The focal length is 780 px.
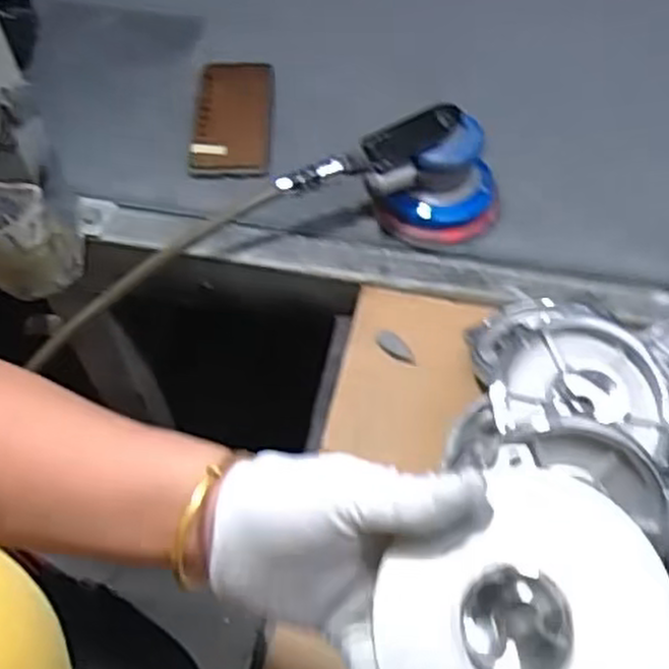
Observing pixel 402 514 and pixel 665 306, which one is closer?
pixel 402 514

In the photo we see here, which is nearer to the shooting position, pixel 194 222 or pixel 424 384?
pixel 424 384

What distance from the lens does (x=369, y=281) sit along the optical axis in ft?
2.222

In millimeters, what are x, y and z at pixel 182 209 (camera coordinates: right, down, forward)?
(-143, -118, 741)

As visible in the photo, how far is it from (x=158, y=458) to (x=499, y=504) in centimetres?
15.3

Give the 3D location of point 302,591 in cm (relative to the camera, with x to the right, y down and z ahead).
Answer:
(-1.3, 10.8, 33.2)

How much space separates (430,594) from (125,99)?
28.67 inches

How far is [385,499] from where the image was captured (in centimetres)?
31.0

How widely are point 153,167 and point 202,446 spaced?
1.638 feet

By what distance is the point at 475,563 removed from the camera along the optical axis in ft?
1.003

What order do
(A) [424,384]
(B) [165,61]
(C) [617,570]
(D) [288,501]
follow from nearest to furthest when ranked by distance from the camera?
(C) [617,570] < (D) [288,501] < (A) [424,384] < (B) [165,61]

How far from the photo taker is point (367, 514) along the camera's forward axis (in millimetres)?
310

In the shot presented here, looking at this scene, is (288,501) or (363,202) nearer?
(288,501)

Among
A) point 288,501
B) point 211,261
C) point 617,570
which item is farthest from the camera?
point 211,261

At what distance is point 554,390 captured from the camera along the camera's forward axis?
0.485m

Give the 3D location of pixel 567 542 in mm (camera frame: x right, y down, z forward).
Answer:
(89, 79, 296)

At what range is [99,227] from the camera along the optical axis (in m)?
0.719

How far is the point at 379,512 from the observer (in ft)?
1.013

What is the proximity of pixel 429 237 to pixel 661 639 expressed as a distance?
462 mm

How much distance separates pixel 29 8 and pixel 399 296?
0.611 metres

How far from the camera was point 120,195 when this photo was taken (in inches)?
29.82

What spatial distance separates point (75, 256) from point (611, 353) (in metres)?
0.472

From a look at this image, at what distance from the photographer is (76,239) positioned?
2.339 feet
